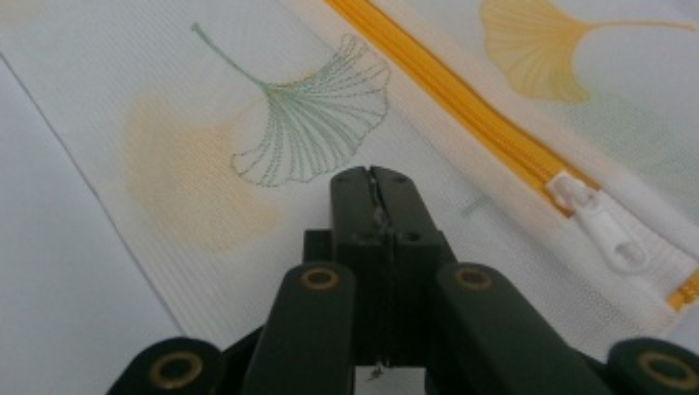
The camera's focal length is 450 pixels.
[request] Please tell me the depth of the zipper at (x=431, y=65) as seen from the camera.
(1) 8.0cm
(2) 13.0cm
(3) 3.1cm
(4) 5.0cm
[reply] (2) 13.0cm
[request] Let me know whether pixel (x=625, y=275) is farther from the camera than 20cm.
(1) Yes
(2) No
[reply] (2) No
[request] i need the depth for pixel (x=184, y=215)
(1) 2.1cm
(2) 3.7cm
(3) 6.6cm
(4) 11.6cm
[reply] (4) 11.6cm
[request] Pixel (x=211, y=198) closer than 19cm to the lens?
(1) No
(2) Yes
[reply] (2) Yes
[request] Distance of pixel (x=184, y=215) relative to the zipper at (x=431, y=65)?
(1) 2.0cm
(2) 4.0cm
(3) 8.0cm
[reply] (3) 8.0cm
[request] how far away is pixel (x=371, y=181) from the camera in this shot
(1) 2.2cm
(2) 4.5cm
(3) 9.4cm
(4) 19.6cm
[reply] (3) 9.4cm
